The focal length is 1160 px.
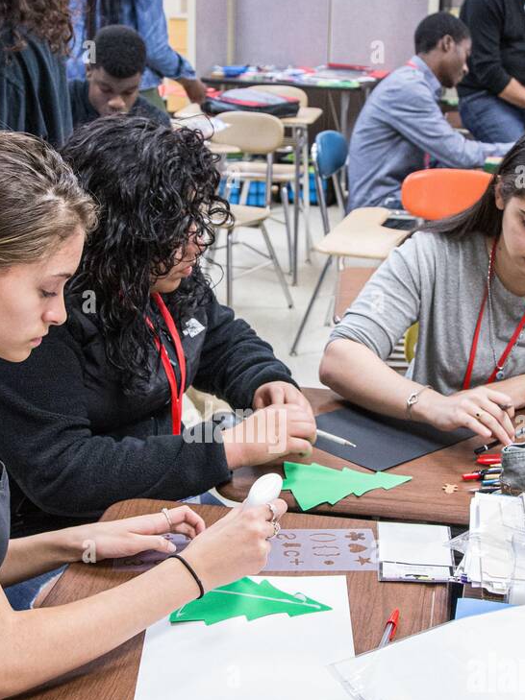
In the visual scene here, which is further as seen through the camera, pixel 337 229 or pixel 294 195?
pixel 294 195

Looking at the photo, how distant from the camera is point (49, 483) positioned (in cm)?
158

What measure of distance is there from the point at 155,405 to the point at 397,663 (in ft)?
2.73

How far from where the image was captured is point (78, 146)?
68.4 inches

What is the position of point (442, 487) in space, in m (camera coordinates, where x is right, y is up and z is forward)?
(0.25, -0.19, 1.59)

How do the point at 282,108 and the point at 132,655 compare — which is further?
the point at 282,108

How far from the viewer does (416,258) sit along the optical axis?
6.77 ft

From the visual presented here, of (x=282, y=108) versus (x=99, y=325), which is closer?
(x=99, y=325)

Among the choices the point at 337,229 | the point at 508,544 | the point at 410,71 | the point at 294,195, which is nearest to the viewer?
the point at 508,544

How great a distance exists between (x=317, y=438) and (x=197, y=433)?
0.62 ft

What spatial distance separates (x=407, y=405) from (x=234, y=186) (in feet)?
16.3

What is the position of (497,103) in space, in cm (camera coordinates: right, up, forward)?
(98, 102, 497)

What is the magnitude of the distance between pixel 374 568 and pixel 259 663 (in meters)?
0.26

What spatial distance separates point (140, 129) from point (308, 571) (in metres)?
0.75

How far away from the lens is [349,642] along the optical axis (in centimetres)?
116

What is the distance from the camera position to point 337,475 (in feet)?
5.30

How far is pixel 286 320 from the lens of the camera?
4.90 metres

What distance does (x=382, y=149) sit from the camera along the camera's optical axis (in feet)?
14.8

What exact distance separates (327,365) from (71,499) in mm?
529

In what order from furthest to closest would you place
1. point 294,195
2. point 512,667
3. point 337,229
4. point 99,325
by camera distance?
point 294,195 > point 337,229 > point 99,325 > point 512,667

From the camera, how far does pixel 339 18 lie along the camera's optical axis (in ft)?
23.9

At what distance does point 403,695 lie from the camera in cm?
96

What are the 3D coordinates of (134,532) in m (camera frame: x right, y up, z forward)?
(-0.15, -0.22, 1.35)
